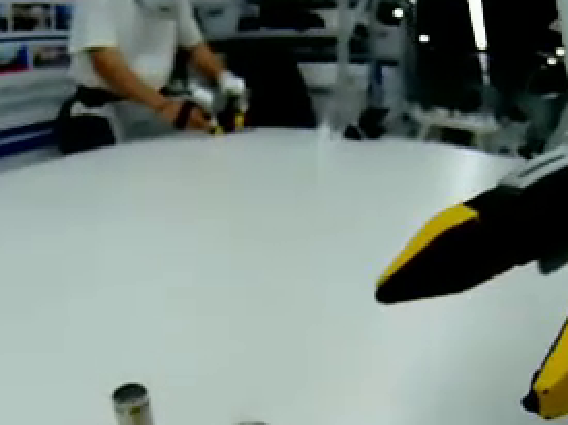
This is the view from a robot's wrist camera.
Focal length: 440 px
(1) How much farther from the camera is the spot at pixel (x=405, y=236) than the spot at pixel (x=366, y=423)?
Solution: It's 271 mm deeper.
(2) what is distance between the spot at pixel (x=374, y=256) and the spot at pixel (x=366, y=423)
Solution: Approximately 221 mm.
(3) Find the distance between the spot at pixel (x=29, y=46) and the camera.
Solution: It's 2023 mm away.
